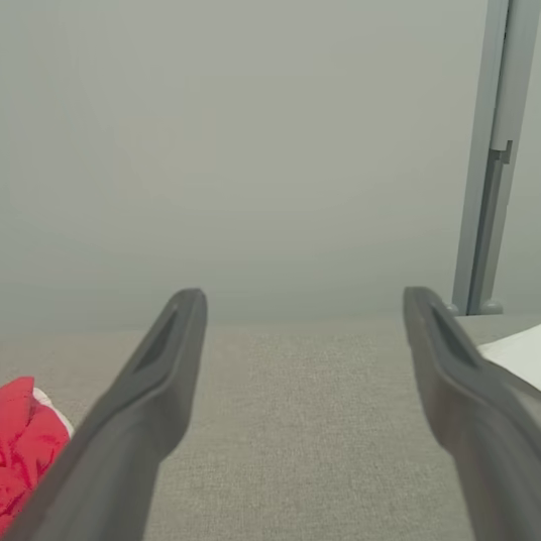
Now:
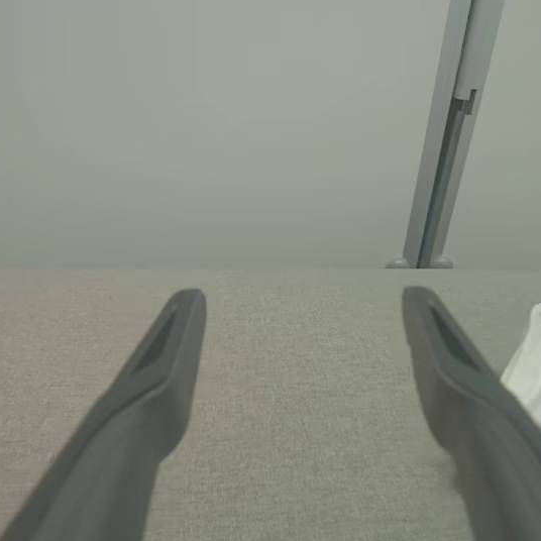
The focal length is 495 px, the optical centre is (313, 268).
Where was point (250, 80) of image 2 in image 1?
[299, 149]
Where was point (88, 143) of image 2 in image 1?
[155, 215]
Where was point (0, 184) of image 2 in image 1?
[78, 255]
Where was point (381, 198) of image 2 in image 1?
[426, 249]
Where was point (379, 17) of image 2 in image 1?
[414, 85]
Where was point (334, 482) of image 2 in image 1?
[408, 522]
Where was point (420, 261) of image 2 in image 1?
[468, 313]
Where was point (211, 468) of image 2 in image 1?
[296, 510]
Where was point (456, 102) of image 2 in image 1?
[494, 153]
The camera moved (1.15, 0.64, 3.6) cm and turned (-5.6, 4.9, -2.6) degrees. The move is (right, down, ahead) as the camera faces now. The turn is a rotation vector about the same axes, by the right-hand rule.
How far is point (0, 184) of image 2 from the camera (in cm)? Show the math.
Same point in image 1: (78, 255)
Lens distortion: too large to triangulate
Depth ≈ 59.6 cm
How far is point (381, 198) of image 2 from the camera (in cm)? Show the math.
Same point in image 1: (426, 249)
Lens distortion: small
Without the rotation = (426, 249) rotated by (5.6, -4.9, 2.6) degrees = (385, 205)
Shift in y = 205 - 198 = 7 px, too small to triangulate
Depth ≈ 71.1 cm
